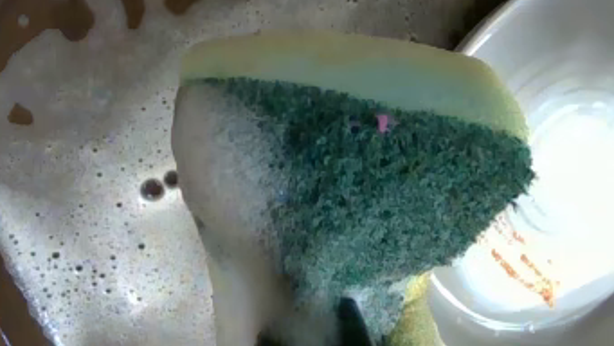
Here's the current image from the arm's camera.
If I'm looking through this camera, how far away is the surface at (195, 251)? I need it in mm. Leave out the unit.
218
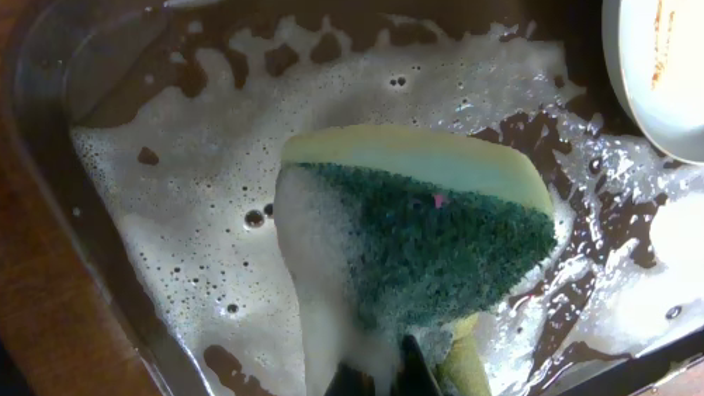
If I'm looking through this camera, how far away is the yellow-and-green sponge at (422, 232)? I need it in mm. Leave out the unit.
89
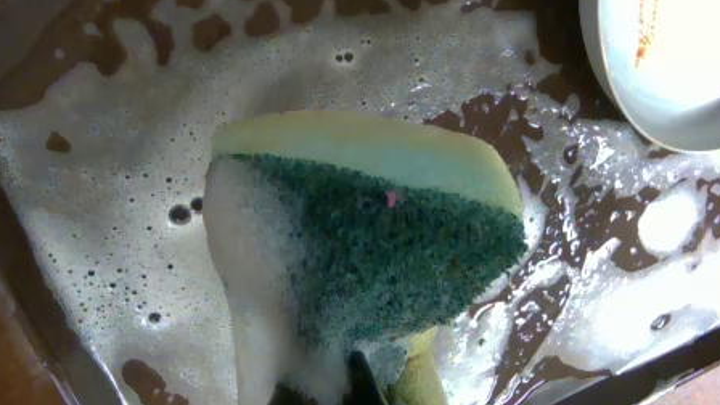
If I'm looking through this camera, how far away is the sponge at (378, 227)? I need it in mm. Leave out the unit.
91
